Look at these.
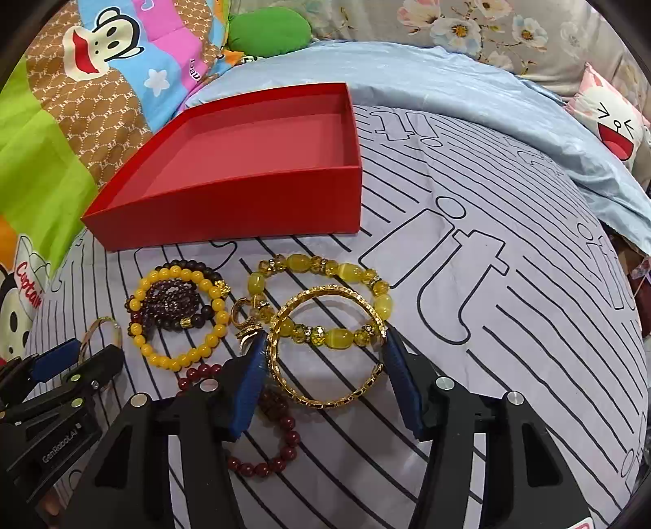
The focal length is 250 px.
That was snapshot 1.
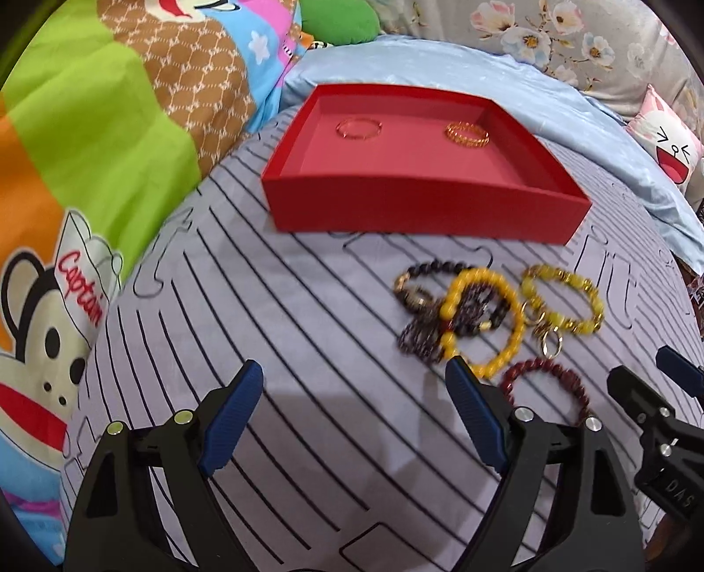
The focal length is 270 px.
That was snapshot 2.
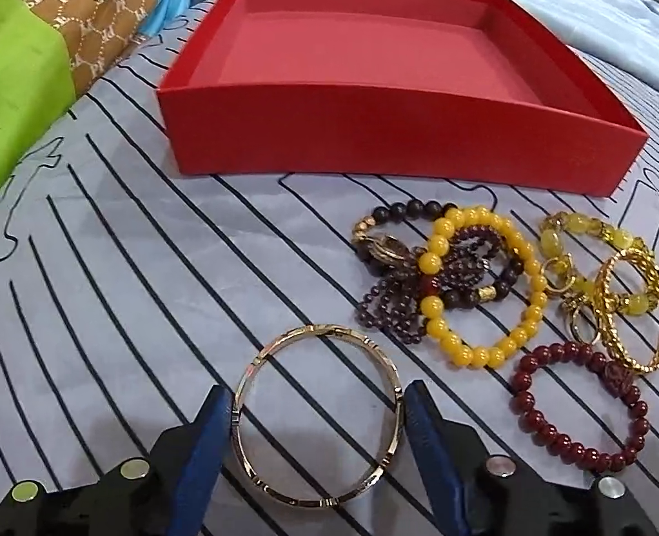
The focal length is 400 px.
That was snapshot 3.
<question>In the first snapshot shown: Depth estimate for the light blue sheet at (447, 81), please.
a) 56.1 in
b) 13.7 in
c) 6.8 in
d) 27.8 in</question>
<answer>b</answer>
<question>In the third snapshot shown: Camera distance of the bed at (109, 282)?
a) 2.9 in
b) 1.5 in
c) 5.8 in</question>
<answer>c</answer>
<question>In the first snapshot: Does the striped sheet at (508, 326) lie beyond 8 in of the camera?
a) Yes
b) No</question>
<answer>b</answer>
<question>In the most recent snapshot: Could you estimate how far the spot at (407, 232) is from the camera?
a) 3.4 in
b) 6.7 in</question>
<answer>b</answer>
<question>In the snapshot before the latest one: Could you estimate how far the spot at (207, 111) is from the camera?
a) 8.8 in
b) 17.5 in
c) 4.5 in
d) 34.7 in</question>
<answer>a</answer>
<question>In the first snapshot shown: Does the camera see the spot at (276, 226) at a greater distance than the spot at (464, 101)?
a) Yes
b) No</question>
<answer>b</answer>
